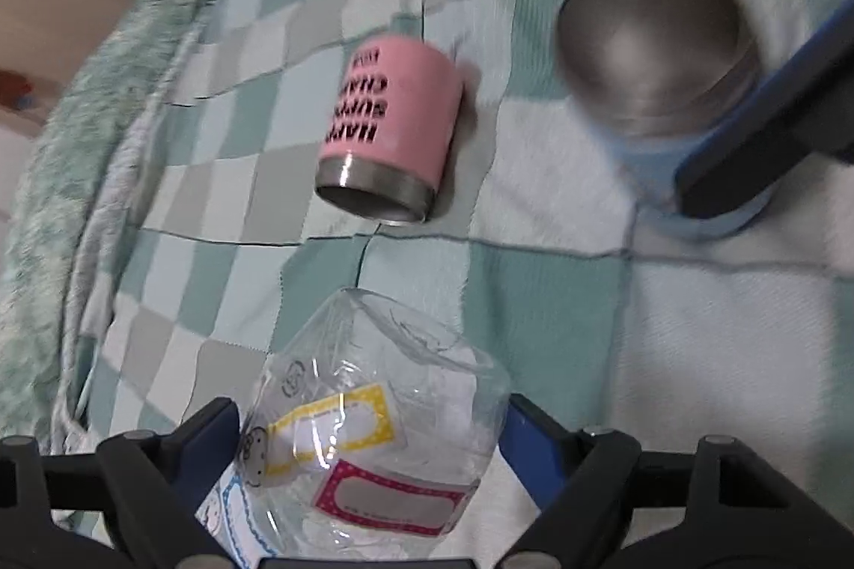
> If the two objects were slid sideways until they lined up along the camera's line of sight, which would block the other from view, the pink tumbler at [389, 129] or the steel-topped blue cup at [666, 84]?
the steel-topped blue cup
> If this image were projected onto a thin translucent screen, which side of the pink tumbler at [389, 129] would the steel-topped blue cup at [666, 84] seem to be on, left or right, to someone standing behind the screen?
left
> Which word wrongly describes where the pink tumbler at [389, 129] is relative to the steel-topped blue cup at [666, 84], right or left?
right
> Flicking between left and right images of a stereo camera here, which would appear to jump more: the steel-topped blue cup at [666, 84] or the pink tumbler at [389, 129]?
the steel-topped blue cup
